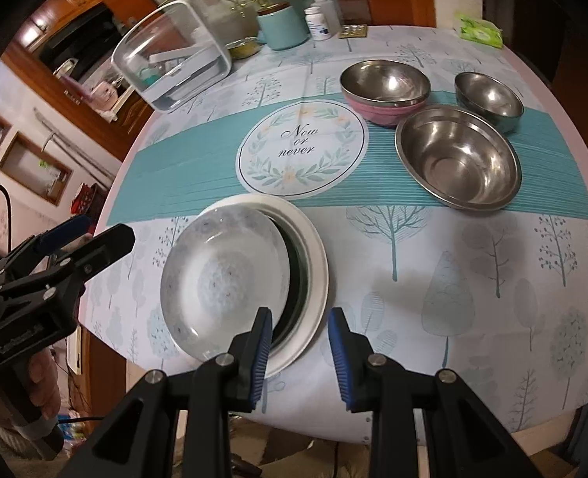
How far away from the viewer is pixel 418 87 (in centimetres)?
23.8

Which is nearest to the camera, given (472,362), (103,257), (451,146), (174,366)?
(103,257)

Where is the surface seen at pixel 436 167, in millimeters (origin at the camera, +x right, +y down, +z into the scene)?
(172, -89, 246)

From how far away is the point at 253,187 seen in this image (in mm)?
327

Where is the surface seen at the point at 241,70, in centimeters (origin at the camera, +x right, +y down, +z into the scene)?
(-14.4, -45.8, 51.7)

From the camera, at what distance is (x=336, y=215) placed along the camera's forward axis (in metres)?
0.269

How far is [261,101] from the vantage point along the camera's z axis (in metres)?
0.410

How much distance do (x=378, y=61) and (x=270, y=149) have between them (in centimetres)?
21.9

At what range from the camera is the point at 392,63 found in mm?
256

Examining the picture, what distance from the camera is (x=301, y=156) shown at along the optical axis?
0.319 meters

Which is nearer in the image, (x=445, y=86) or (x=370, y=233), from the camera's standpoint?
(x=370, y=233)

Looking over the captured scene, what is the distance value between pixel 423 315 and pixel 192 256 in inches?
10.93

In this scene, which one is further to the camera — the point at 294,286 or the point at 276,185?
the point at 276,185

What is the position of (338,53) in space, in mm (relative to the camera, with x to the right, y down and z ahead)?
(96, -420, 413)

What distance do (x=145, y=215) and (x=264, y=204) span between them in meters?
0.282

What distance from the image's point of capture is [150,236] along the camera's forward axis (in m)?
0.373

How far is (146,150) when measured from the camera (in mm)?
520

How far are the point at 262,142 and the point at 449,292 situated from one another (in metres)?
0.331

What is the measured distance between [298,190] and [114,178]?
1.684m

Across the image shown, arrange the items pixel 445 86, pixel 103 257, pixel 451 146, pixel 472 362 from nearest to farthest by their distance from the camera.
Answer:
pixel 103 257
pixel 472 362
pixel 451 146
pixel 445 86

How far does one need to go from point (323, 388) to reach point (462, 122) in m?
0.345

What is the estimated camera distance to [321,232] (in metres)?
0.267
